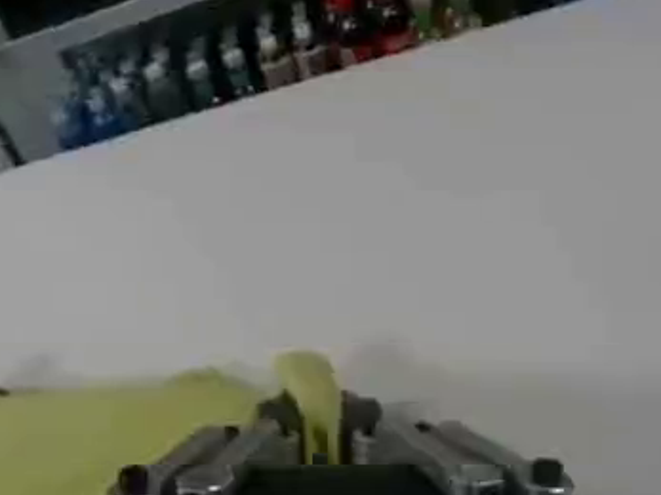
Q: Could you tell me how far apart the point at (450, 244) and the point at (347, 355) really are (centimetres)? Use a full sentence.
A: The direct distance between the point at (450, 244) and the point at (347, 355) works out to 7.6 cm.
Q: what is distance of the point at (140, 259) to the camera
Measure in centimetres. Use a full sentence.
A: In this image, the depth of the point at (140, 259) is roughly 35.8 cm.
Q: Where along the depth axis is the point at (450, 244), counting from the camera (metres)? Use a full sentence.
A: The distance between the lens and the point at (450, 244) is 0.295 m.
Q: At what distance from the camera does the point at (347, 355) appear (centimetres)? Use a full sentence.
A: Seen from the camera, the point at (347, 355) lies at a depth of 25.9 cm.
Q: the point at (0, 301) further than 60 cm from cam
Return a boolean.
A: False
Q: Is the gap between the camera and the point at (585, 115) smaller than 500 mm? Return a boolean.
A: True
